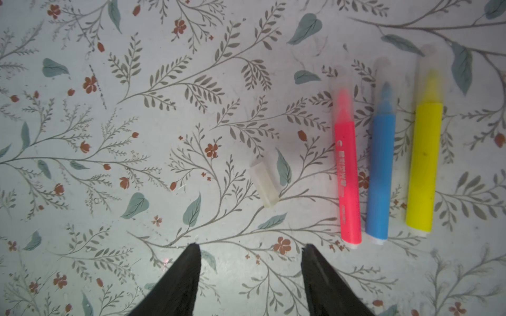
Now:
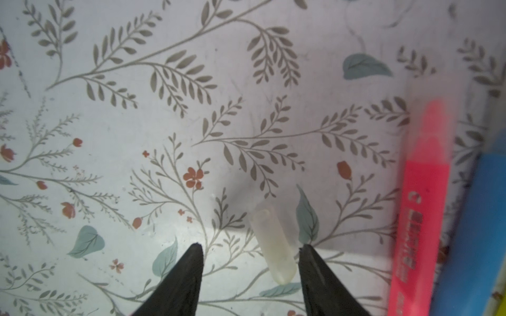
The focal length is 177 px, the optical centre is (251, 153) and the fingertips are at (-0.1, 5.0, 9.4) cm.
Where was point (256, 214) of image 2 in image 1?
[252, 169]
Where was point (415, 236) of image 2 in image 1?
[343, 167]
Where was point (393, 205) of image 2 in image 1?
[333, 154]
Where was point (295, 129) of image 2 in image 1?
[271, 114]
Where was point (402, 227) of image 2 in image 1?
[337, 164]
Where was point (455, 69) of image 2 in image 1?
[351, 74]
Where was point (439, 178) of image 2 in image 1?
[349, 130]
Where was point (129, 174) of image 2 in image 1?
[169, 153]
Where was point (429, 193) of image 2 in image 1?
[345, 138]
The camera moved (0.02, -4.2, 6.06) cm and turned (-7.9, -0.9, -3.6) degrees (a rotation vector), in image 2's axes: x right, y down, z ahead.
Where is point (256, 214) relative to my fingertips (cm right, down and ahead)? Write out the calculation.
In image 1: (252, 169)
Lens distortion: small
Corrected for the turn = (252, 169) rotated by (7.9, 0.9, 3.6) degrees = (255, 145)
Parallax in y = 145 - 214 = -69 px
Pixels from centre = 145 - 153 = -8 px
Depth = (focal length * move down - pixels from centre * move ahead) / parallax = (177 * (-4.2) - (-8) * 6.06) / (-69) = (-743.4 - (-48.48)) / (-69) = -694.92 / (-69) = 10.1 cm
Right of the camera ~ 0.3 cm
Down from the camera ~ 3.3 cm
From the fingertips = (right, down, depth) - fingertips = (0.3, 3.3, 10.1) - (-0.1, 5.0, 9.4) = (0.4, -1.7, 0.7) cm
Between the fingers? maybe
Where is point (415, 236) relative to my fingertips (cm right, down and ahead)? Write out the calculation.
In image 1: (343, 167)
Lens distortion: small
Corrected for the turn = (343, 167) rotated by (7.9, 0.9, 3.6) degrees = (346, 148)
Parallax in y = 148 - 236 = -88 px
Pixels from centre = 148 - 153 = -5 px
Depth = (focal length * move down - pixels from centre * move ahead) / parallax = (177 * (-4.2) - (-5) * 6.06) / (-88) = (-743.4 - (-30.3)) / (-88) = -713.1 / (-88) = 8.1 cm
Right of the camera ~ 7.5 cm
Down from the camera ~ 3.6 cm
From the fingertips = (right, down, depth) - fingertips = (7.5, 3.6, 8.1) - (-0.1, 5.0, 9.4) = (7.6, -1.4, -1.3) cm
Between the fingers? no
